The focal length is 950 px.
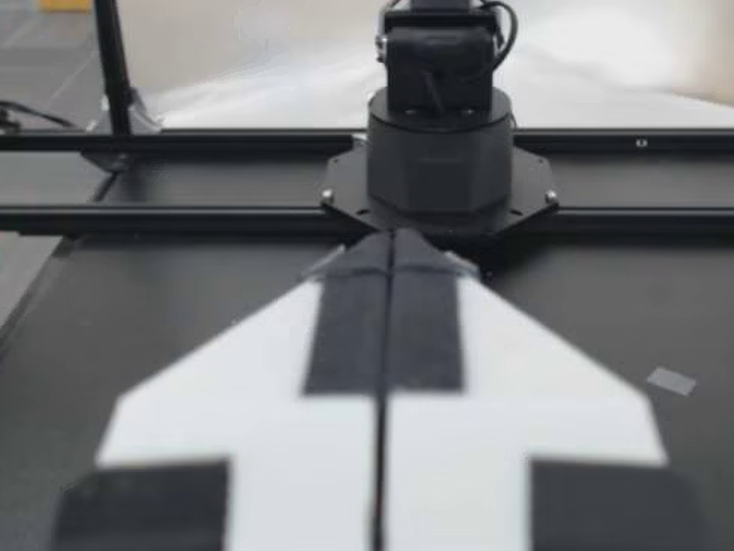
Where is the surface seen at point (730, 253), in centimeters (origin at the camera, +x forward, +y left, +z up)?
(77.1, -29.6, 1.8)

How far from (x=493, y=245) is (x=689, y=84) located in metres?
0.421

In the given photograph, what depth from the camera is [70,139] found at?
3.279ft

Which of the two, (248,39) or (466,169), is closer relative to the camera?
(466,169)

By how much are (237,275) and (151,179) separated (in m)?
0.219

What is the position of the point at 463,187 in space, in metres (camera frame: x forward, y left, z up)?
(0.761, -0.077, 0.071)

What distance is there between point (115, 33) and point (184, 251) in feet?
0.920

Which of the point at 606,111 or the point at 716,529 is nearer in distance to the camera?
the point at 716,529

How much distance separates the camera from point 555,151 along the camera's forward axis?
0.951 metres

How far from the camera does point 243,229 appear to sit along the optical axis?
2.712 ft

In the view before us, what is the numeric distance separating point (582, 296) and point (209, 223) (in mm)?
325

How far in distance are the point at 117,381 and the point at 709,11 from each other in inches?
29.11

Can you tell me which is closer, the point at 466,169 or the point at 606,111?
the point at 466,169

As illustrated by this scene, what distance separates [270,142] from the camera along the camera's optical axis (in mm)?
976

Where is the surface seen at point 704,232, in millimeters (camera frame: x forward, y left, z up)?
(797, -285, 36)

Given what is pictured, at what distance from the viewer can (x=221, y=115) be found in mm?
1049

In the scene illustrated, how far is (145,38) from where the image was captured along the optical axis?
3.260 ft

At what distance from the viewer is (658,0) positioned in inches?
39.95

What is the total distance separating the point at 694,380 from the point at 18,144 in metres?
0.729

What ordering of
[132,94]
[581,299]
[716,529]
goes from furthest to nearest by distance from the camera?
[132,94]
[581,299]
[716,529]

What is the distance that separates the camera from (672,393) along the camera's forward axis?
24.04 inches

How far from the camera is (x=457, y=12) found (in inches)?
27.65

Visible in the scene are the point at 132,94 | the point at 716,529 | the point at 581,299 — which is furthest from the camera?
the point at 132,94
